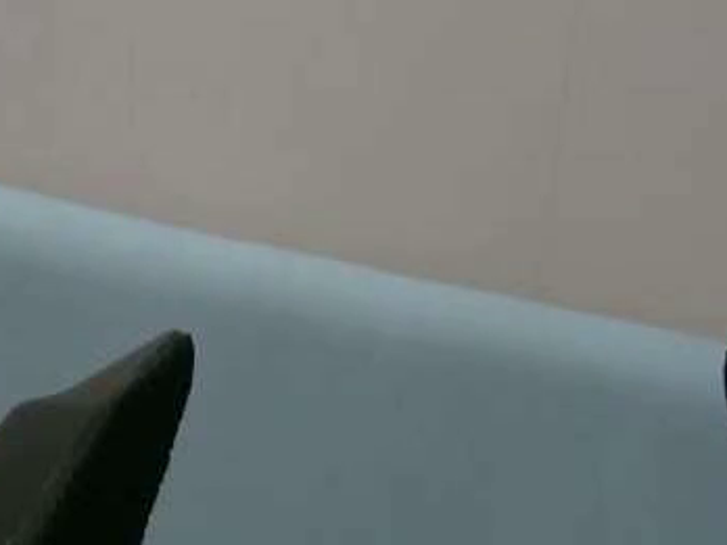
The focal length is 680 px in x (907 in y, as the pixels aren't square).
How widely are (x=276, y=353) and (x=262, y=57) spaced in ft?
0.469

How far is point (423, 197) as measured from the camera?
16.33 inches

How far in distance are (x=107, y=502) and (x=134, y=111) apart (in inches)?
14.73

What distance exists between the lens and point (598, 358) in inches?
12.80

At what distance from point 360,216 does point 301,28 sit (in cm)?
9.0

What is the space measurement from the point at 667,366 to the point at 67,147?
1.209 feet

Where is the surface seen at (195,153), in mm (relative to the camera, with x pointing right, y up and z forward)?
(-103, 54, 433)

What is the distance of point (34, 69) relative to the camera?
0.445 metres

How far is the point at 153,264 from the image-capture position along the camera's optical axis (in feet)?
1.118

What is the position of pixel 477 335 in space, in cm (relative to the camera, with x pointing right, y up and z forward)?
(5.7, -2.4, 33.3)

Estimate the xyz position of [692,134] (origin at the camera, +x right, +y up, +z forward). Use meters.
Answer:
(0.193, 0.060, 0.393)

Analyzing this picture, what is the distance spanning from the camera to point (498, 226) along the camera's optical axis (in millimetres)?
409

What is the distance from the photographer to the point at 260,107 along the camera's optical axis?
1.400 feet

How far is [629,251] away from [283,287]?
0.207 m

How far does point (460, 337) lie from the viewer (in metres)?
0.334

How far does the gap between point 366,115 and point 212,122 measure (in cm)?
9.6

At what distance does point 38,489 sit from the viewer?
0.269 feet

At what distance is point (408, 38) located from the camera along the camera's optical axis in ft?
1.353
